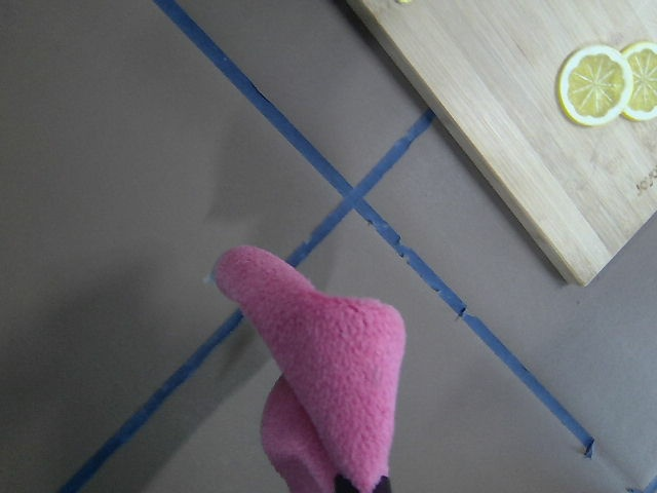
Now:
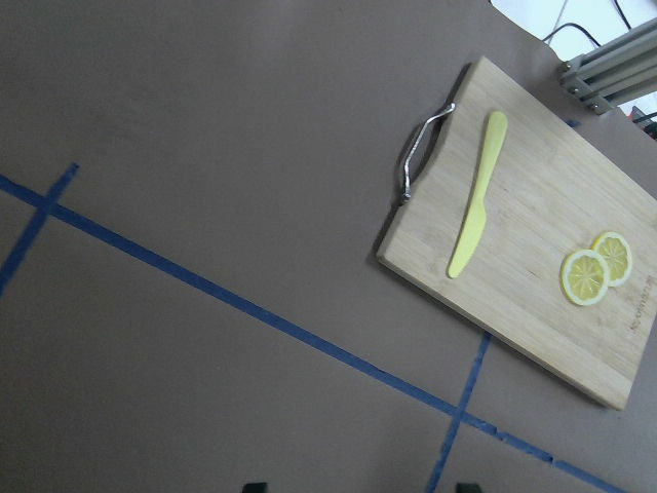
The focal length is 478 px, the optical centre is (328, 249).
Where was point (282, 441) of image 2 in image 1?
[94, 124]
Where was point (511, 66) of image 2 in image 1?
out of view
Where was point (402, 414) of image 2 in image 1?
[274, 163]
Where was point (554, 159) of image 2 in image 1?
out of view
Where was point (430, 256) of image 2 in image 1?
out of view
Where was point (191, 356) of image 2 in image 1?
out of view
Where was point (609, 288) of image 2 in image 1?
[623, 115]
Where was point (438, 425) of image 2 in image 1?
[320, 200]
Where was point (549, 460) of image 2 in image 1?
[460, 311]
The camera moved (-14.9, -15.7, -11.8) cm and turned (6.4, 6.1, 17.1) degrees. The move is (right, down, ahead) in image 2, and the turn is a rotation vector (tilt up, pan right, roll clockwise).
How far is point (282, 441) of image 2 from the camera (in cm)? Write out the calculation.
Same point in image 1: (94, 124)
Lens distortion: small
With the camera's turn undone = (94, 124) rotated by (-6.4, -6.1, -17.1) degrees = (12, 258)
Shift in x = 12 − 282 = -270 px
Pixels from centre = 12 − 328 = -316 px
Depth = (focal length × move right − pixels from centre × move ahead) / shift = (478 × (-14.9) − (-316) × (-11.8)) / (-270) = (-7122.2 − 3728.8) / (-270) = -10851 / (-270) = 40.2 cm
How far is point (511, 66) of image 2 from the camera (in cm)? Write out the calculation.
Same point in image 1: out of view, so can't triangulate
Estimated depth ≈ 50.8 cm
